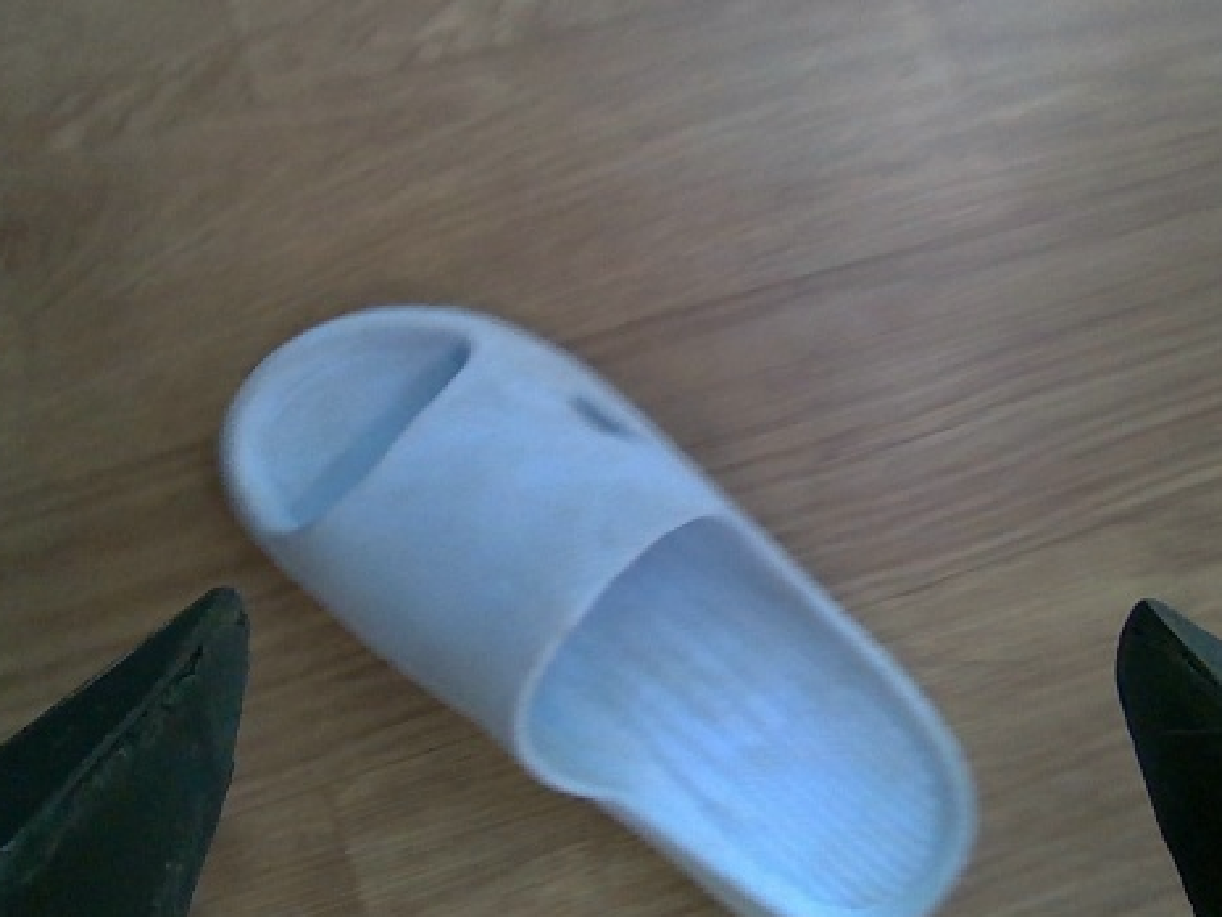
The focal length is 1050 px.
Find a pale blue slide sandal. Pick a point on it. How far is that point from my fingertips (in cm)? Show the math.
Where the fingertips would meet: at (681, 627), depth ≈ 10.0 cm
Pale blue slide sandal: at (470, 488), depth ≈ 28.6 cm
Ahead = object depth − fingertip depth = 28.6 − 10.0 = 18.6 cm
Right of the fingertips ≈ -4.3 cm
Down from the fingertips ≈ 0.4 cm
Total distance = √(ahead² + right² + down²) = √(18.6² + (-4.3)² + 0.4²) = 19.1 cm
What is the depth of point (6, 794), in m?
0.07
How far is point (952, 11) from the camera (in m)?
0.43
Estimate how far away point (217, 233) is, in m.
0.36
